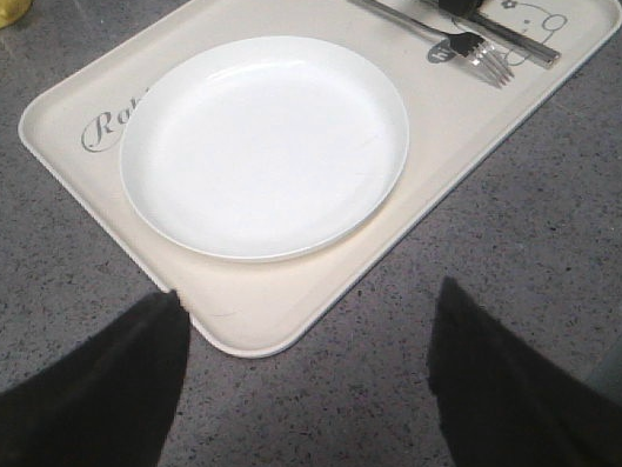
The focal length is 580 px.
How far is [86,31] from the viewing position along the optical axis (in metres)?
0.47

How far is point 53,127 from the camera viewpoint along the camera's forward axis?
0.41 m

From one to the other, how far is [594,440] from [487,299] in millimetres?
249

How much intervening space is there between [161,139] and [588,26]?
316 millimetres

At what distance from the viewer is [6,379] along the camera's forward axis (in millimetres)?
315

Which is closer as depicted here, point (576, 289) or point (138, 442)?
point (138, 442)

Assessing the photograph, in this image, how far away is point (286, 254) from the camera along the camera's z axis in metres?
0.33

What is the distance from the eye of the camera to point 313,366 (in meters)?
0.30

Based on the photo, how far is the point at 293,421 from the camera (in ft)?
0.95

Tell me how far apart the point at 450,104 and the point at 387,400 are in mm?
205

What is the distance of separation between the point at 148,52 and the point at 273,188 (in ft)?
0.57

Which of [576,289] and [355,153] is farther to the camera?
[355,153]

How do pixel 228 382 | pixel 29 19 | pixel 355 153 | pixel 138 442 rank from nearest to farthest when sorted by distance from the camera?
pixel 138 442, pixel 228 382, pixel 355 153, pixel 29 19

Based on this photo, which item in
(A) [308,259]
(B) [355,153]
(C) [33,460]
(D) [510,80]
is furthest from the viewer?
(D) [510,80]

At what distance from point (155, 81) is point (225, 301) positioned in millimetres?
195

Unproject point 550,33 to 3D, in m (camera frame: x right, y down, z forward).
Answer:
(0.174, -0.145, 0.415)

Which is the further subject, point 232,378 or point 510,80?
point 510,80

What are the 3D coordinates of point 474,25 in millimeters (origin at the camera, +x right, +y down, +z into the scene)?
(123, -156, 428)

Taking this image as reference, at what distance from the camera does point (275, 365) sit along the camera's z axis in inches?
12.00

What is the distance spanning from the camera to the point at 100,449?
0.09m

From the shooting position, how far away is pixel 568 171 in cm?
35.2

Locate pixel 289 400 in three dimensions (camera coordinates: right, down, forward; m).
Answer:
(-0.011, 0.083, 0.294)

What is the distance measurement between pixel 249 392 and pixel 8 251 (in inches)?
7.11
